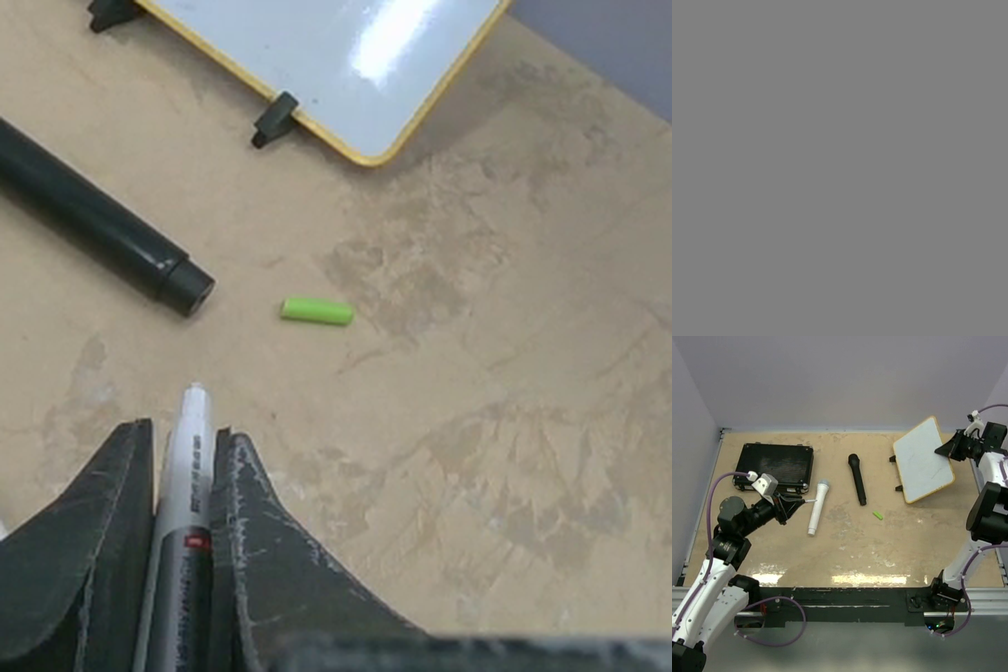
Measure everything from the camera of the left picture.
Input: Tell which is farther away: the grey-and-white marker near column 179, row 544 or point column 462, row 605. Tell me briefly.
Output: Point column 462, row 605 is farther.
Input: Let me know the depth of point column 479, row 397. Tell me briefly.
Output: Somewhere near 20.1 inches.
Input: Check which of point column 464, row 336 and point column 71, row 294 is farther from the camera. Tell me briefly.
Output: Point column 464, row 336 is deeper.
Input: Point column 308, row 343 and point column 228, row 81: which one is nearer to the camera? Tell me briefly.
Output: That's point column 308, row 343.
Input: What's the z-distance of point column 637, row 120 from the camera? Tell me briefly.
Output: About 29.4 inches from the camera.
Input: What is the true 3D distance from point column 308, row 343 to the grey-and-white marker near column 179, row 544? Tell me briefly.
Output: It comes to 14.7 inches.
